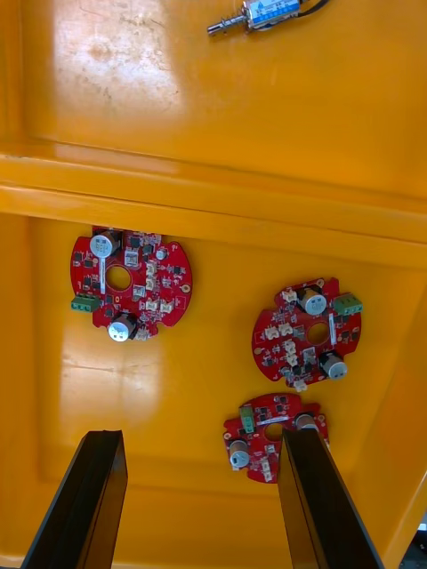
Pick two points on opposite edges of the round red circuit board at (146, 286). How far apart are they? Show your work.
Actual span ≈ 8.9 cm
Opposite edges: (71, 276), (190, 292)
Apparent span = sqrt((190 - 71)^2 + (292 - 276)^2) = 120 px
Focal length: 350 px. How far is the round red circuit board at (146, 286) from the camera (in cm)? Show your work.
Depth = focal length * actual span / apparent span = 350 * 8.9 / 120 = 26.0 cm
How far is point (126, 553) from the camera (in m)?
0.291
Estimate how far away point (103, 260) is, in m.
0.249
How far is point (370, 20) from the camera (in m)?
0.207
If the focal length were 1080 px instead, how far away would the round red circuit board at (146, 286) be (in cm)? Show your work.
Depth = focal length * actual span / apparent span = 1080 * 8.9 / 120 = 80.1 cm
